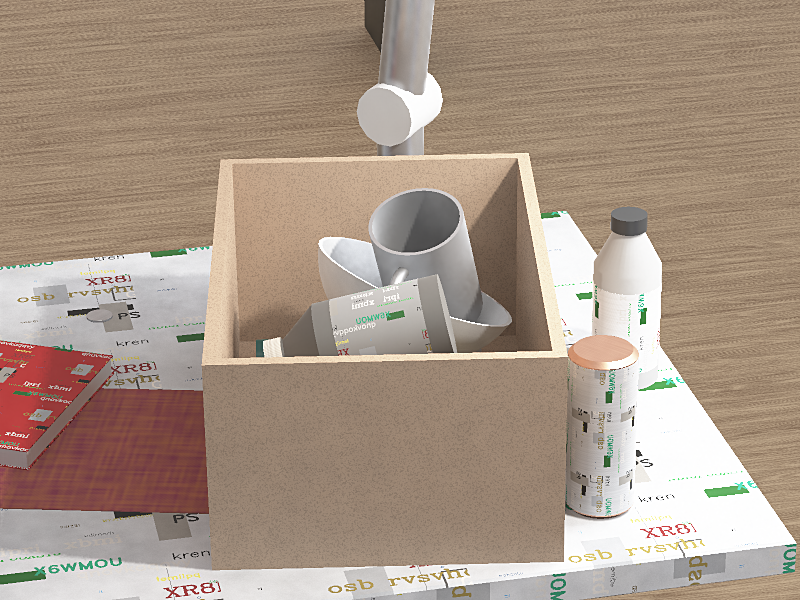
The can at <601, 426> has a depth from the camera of 1.90 m.
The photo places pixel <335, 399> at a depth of 1.82 m.
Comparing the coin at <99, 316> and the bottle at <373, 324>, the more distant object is the coin.
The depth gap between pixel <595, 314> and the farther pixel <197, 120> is 2.93 m.
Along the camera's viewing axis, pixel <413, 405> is 1.83 m out.
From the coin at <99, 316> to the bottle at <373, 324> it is 0.45 m.
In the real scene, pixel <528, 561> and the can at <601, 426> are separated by 0.11 m, point to point.
